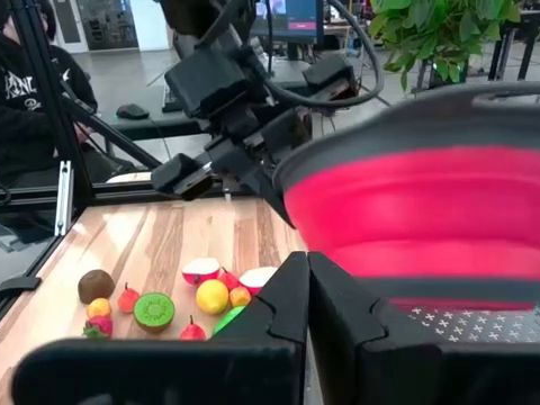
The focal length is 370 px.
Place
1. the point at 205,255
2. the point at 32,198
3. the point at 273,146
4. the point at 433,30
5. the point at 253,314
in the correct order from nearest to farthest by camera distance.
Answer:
1. the point at 253,314
2. the point at 273,146
3. the point at 433,30
4. the point at 205,255
5. the point at 32,198

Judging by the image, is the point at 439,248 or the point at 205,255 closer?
the point at 439,248

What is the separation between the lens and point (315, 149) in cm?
19.4

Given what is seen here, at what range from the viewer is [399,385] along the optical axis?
4.5 centimetres

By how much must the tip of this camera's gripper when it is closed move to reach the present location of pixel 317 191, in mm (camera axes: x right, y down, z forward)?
(14, -25, 88)

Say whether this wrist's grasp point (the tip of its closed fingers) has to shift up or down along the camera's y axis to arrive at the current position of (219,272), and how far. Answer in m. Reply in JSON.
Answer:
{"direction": "down", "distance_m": 0.089}

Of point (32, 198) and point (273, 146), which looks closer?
point (273, 146)

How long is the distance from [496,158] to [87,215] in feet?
2.492

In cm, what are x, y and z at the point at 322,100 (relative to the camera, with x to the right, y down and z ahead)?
(4.0, -7.7, 27.7)

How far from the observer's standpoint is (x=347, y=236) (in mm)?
190

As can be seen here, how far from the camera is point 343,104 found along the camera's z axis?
27.5 cm

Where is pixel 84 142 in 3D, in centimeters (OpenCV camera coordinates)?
(-40.1, -13.0, 79.5)

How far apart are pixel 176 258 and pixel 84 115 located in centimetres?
33.0

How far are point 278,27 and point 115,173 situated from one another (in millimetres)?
677

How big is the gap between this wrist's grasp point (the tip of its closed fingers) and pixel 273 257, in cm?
49.7

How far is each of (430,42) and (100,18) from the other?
520.3cm

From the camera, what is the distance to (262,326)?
63 mm

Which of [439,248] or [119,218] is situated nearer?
[439,248]

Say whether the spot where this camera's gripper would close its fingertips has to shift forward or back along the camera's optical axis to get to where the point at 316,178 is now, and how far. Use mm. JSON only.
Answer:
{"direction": "forward", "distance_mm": 87}

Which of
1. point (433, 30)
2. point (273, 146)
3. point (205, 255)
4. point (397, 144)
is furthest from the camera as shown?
point (205, 255)

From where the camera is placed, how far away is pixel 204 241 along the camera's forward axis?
25.61 inches

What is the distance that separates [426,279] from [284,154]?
0.152 m

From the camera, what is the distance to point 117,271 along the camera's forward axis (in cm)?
58.4

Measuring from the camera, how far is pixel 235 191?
0.790m

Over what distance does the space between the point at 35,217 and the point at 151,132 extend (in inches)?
17.37

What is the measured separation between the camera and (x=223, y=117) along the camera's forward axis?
0.283 metres

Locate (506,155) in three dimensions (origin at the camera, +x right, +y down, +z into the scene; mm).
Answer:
(102, -20, 155)
